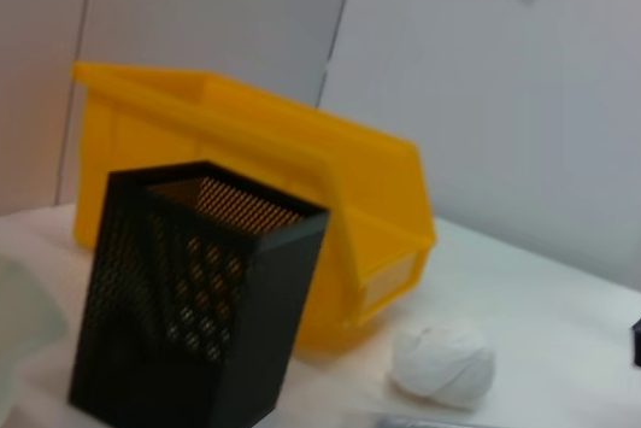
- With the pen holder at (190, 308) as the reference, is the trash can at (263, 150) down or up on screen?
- Up.
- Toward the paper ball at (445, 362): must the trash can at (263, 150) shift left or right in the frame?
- Right.
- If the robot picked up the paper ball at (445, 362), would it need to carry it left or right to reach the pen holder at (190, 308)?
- Left.
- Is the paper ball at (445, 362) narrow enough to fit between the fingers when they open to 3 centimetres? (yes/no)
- No.
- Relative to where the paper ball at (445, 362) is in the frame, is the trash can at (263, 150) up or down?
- Up.
